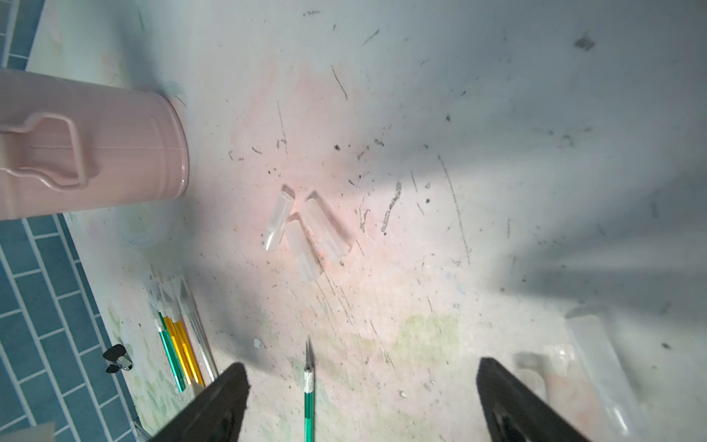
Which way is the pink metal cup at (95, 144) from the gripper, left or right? Left
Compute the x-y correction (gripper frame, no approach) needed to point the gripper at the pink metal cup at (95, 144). Left 7.1in and up 2.4in
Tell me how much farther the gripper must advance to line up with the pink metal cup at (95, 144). 4.4in
